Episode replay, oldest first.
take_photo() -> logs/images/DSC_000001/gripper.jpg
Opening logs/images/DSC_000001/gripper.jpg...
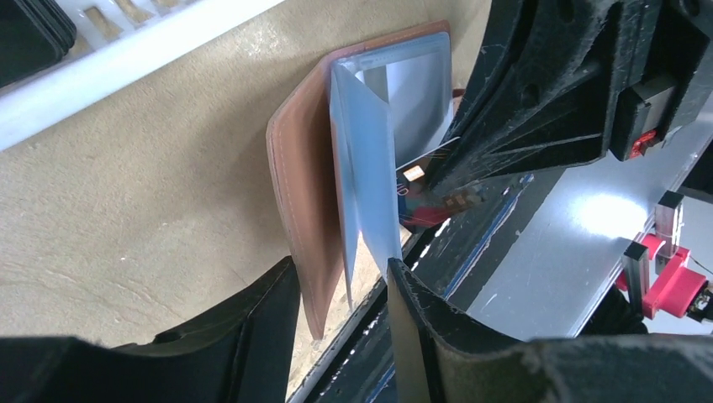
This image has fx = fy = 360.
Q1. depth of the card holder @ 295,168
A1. 134 millimeters.

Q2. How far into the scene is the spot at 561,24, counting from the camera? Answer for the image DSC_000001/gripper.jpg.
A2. 101 millimeters.

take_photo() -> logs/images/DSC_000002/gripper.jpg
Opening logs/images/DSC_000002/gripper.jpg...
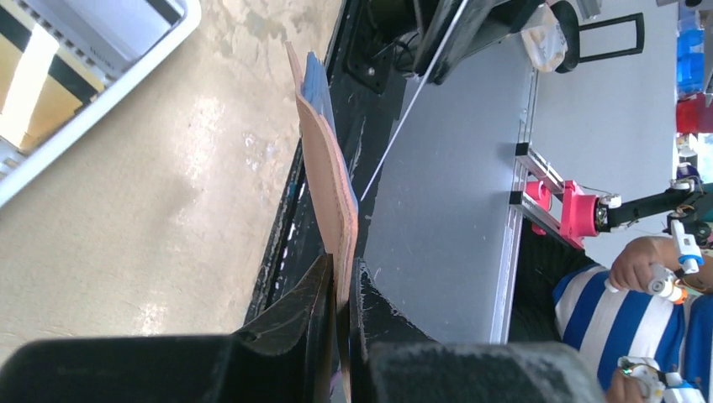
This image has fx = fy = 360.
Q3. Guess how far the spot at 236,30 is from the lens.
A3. 344 millimeters.

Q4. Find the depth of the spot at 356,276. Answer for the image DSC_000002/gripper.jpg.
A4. 114 millimeters.

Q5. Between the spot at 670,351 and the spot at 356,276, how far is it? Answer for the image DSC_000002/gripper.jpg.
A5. 1081 millimeters.

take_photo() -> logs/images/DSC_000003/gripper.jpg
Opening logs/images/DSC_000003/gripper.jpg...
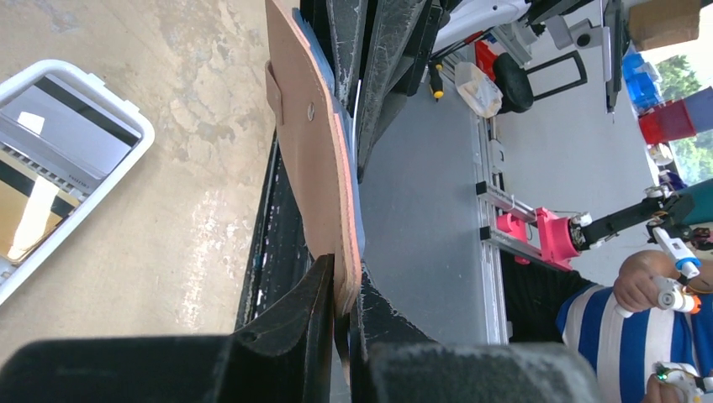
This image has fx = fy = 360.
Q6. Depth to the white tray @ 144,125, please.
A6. 354 millimeters.

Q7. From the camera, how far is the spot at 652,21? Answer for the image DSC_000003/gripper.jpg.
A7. 2330 millimeters.

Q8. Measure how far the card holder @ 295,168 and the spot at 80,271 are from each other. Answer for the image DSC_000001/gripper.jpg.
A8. 94 millimeters.

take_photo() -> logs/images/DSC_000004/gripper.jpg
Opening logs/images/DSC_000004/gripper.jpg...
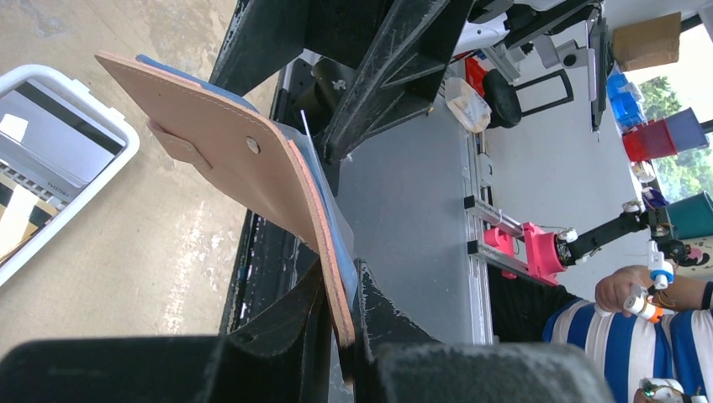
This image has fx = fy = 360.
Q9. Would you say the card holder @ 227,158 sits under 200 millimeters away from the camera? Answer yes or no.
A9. Yes.

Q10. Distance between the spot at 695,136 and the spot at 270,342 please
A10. 2823 millimeters.

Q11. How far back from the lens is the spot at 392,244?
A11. 636 millimeters.

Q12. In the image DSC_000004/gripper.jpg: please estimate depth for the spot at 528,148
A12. 2624 millimeters.

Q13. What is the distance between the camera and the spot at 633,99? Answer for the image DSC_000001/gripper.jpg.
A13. 119 millimeters.

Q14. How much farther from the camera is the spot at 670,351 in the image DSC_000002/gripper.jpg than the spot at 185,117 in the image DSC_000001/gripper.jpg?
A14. 703 millimeters.

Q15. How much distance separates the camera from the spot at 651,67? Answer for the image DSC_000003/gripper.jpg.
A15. 2403 millimeters.

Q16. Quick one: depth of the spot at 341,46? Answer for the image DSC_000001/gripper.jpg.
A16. 169 millimeters.

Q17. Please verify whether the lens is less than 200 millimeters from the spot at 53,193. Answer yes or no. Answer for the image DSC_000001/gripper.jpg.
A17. Yes.

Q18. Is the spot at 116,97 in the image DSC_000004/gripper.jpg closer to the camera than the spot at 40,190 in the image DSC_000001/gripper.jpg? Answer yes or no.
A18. No.

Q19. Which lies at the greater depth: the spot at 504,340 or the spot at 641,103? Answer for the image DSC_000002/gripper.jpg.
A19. The spot at 641,103.

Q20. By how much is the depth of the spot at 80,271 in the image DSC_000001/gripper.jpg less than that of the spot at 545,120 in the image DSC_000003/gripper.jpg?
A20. 2448 millimeters.

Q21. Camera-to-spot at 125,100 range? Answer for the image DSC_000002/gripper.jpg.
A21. 277 millimeters.

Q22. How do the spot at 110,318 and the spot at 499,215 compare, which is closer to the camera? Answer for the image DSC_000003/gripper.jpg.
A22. The spot at 110,318.

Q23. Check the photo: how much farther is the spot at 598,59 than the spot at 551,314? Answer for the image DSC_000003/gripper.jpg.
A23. 1475 millimeters.

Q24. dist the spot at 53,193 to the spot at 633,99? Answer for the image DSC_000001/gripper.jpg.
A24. 201 millimeters.

